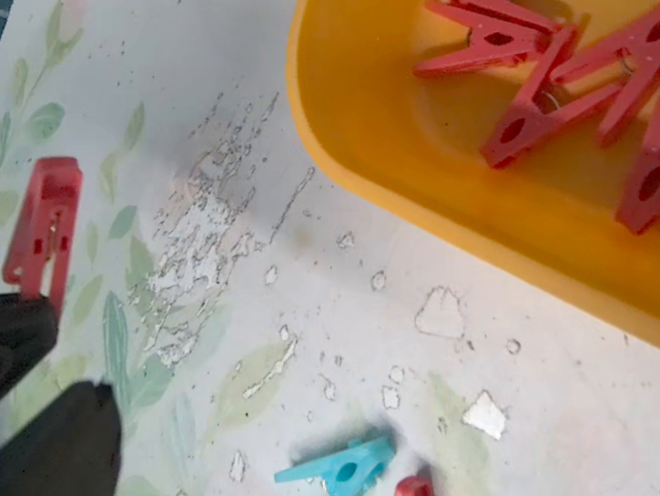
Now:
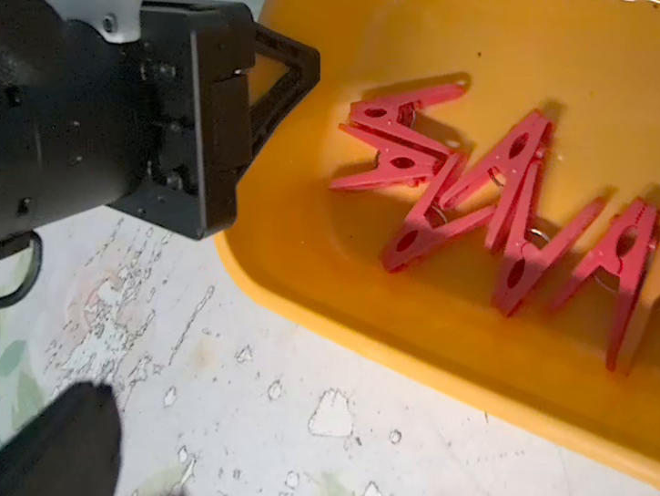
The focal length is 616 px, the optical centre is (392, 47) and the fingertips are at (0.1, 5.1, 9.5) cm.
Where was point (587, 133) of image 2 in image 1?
out of view
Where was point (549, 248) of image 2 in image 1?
out of view
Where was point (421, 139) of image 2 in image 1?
[523, 12]
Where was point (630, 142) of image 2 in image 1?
out of view
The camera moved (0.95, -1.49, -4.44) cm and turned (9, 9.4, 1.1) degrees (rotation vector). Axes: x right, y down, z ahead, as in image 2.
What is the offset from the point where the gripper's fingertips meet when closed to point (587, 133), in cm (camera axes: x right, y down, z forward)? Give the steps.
In image 1: out of view, so can't triangulate
Estimated depth: about 25.5 cm
Right of the camera: about 8.0 cm
Down from the camera: about 3.3 cm
Offset = (right, down, depth) - fingertips = (8.0, 3.3, 25.5) - (0.1, 5.1, 9.5) = (7.9, -1.8, 16.0) cm
Would closing now pinch that exact spot? no
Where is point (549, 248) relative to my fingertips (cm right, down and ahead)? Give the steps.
In image 1: out of view, so can't triangulate
Estimated depth: about 24.2 cm
Right of the camera: about 6.1 cm
Down from the camera: about 7.3 cm
Offset = (right, down, depth) - fingertips = (6.1, 7.3, 24.2) - (0.1, 5.1, 9.5) = (6.0, 2.2, 14.7) cm
Would closing now pinch that exact spot? no
